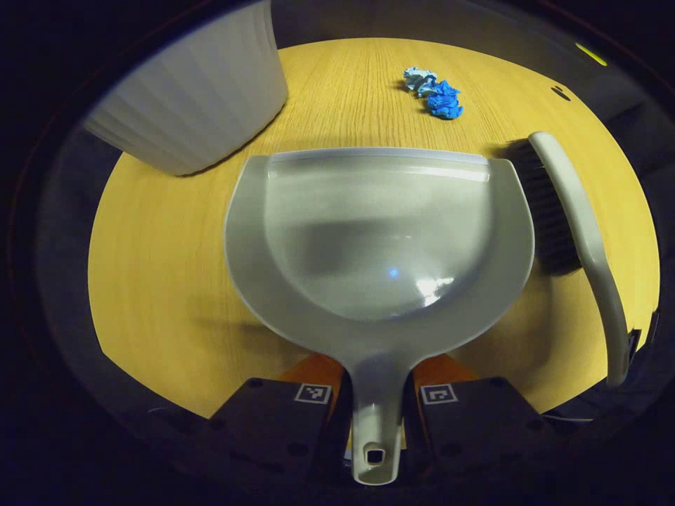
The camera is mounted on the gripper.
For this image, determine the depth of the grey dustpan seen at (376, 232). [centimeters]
14.8 centimeters

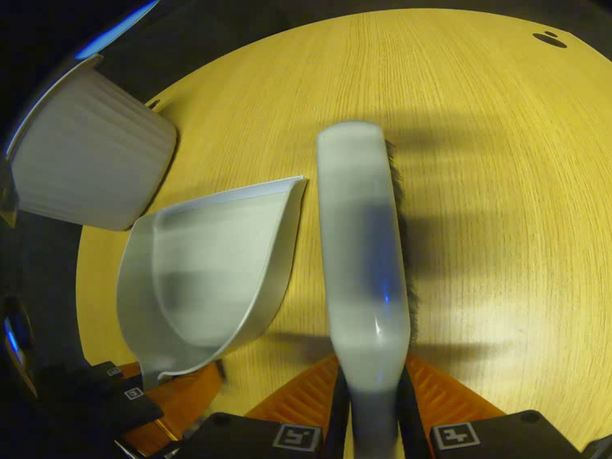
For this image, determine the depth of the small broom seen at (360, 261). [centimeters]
11.0 centimeters

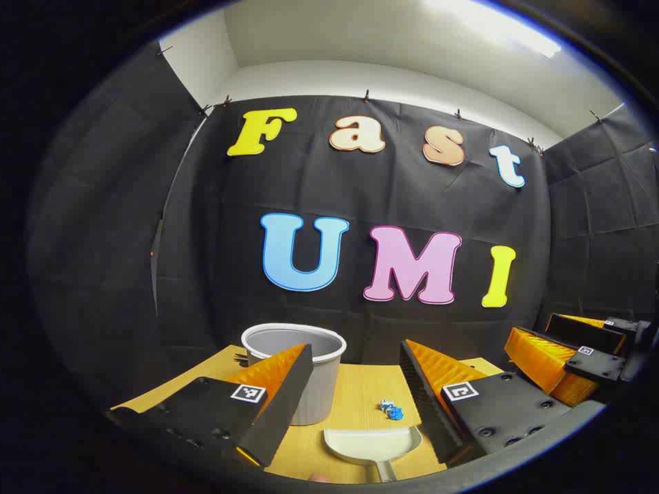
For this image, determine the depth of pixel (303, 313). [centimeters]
74.2 centimeters

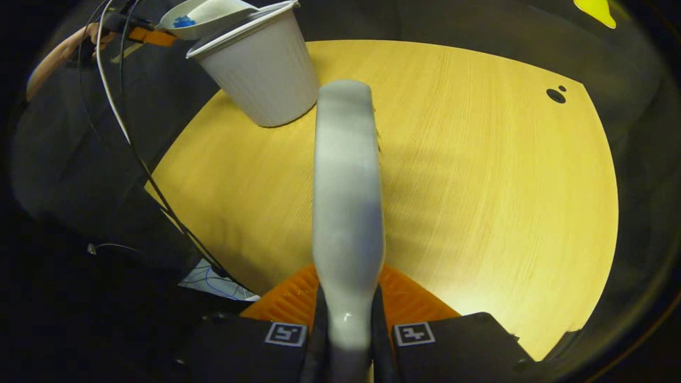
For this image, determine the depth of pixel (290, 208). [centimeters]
36.8 centimeters

